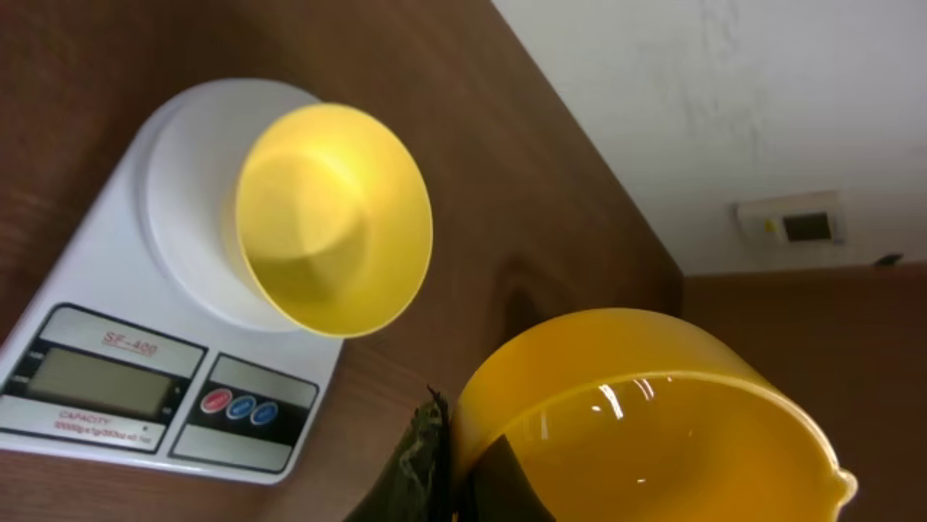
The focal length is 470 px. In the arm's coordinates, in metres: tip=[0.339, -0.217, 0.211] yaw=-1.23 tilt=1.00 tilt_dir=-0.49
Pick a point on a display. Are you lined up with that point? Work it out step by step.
Display: pixel (78, 379)
Going straight down, the gripper lands at: (148, 369)
Error right in the image ≈ -0.027 m
Error up in the image ≈ -0.003 m
Image right, in the arm's axes = (cos(yaw), sin(yaw)) = (cos(-1.23), sin(-1.23)) = (0.334, -0.942)
Image up, in the arm's axes = (-sin(yaw), cos(yaw)) = (0.942, 0.334)
Move = error right × image right + error up × image up = -0.027 × (0.334, -0.942) + (-0.003) × (0.942, 0.334) = (-0.012, 0.024) m
Goal = tip + move = (0.339, -0.217) + (-0.012, 0.024) = (0.327, -0.193) m
Distance to move = √((-0.012)² + 0.024²) = 0.027 m
Lined up (within 0.02 m)? 0.027 ≥ 0.02, so no
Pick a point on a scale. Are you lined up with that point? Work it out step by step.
Scale: pixel (165, 377)
Going straight down, the gripper lands at: (148, 369)
Error right in the image ≈ 0.008 m
Error up in the image ≈ -0.004 m
Image right, in the arm's axes = (cos(yaw), sin(yaw)) = (cos(-1.23), sin(-1.23)) = (0.334, -0.942)
Image up, in the arm's axes = (-sin(yaw), cos(yaw)) = (0.942, 0.334)
Move = error right × image right + error up × image up = 0.008 × (0.334, -0.942) + (-0.004) × (0.942, 0.334) = (-0.001, -0.009) m
Goal = tip + move = (0.339, -0.217) + (-0.001, -0.009) = (0.338, -0.226) m
Distance to move = √((-0.001)² + (-0.009)²) = 0.009 m
Lined up (within 0.02 m)? 0.009 < 0.02, so yes
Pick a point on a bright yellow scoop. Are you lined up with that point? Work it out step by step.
Bright yellow scoop: pixel (333, 210)
Going straight down, the gripper lands at: (148, 369)
Error right in the image ≈ 0.082 m
Error up in the image ≈ 0.092 m
Image right, in the arm's axes = (cos(yaw), sin(yaw)) = (cos(-1.23), sin(-1.23)) = (0.334, -0.942)
Image up, in the arm's axes = (-sin(yaw), cos(yaw)) = (0.942, 0.334)
Move = error right × image right + error up × image up = 0.082 × (0.334, -0.942) + 0.092 × (0.942, 0.334) = (0.114, -0.047) m
Goal = tip + move = (0.339, -0.217) + (0.114, -0.047) = (0.453, -0.264) m
Distance to move = √(0.114² + (-0.047)²) = 0.123 m
Lined up (within 0.02 m)? 0.123 ≥ 0.02, so no
